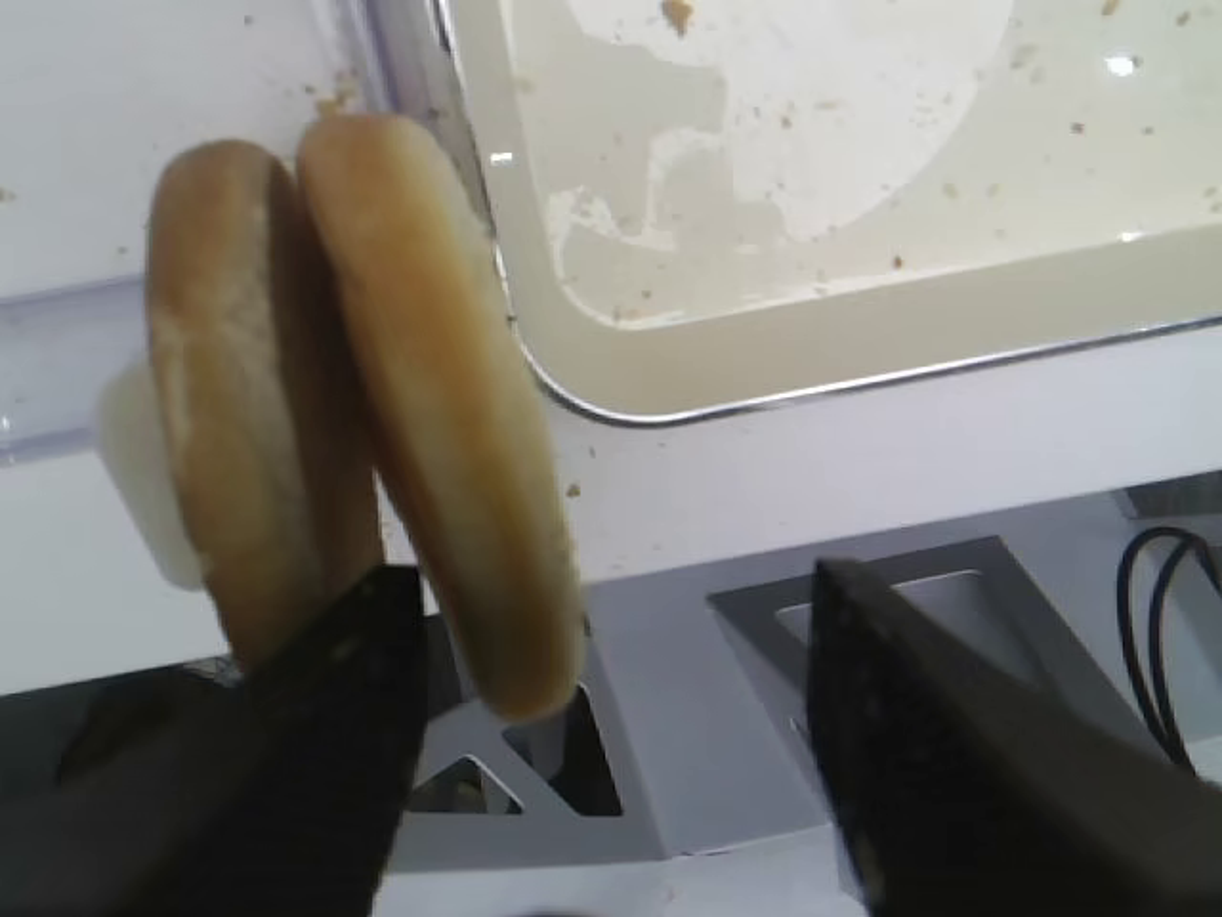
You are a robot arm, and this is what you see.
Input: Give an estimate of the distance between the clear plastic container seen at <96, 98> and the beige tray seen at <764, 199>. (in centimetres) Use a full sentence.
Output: A straight line from the clear plastic container seen at <96, 98> to the beige tray seen at <764, 199> would be 12.6 centimeters long.
